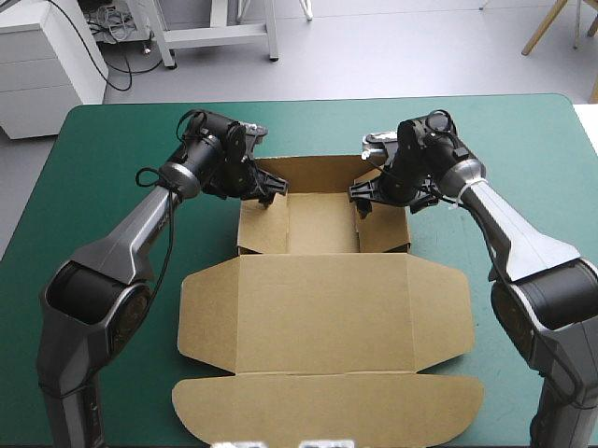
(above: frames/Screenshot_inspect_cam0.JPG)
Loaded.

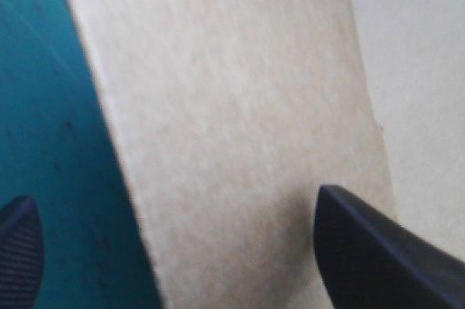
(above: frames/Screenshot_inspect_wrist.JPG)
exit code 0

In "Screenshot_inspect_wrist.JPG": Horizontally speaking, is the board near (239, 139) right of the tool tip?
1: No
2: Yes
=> 2
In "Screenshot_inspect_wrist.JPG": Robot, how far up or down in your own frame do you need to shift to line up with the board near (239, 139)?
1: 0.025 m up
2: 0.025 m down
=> 1
